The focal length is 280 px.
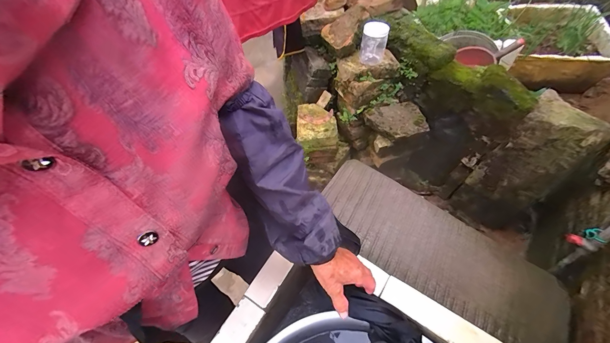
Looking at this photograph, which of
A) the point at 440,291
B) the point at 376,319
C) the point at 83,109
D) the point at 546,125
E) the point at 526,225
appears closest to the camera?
the point at 83,109

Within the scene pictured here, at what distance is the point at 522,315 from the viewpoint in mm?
639

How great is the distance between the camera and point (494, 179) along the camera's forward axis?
42.20 inches

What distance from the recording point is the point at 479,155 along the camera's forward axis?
1.055 meters

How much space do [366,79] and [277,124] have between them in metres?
0.793

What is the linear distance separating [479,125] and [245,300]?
38.23 inches

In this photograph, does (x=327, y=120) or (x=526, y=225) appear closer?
(x=327, y=120)

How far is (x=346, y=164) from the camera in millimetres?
780

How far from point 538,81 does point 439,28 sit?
2.359 feet

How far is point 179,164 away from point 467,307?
705mm

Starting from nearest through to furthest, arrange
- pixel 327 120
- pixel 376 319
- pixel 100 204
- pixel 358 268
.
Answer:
pixel 100 204, pixel 358 268, pixel 376 319, pixel 327 120

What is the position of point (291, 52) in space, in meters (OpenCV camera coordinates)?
(-0.059, -0.518, 1.196)

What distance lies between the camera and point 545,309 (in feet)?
2.143

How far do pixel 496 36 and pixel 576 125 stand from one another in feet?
2.599

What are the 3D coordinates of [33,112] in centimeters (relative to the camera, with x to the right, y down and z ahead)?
(-13.2, -2.9, 13.3)

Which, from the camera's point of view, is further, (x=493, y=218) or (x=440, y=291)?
(x=493, y=218)

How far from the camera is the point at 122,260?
18.4 cm

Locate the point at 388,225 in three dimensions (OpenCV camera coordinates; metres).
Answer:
(0.212, 0.136, 0.694)

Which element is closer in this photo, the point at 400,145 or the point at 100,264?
the point at 100,264

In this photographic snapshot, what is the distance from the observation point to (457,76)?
97.4 cm

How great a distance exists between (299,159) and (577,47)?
2058 mm

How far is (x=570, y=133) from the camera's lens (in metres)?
0.835

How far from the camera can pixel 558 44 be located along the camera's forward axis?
1628 millimetres
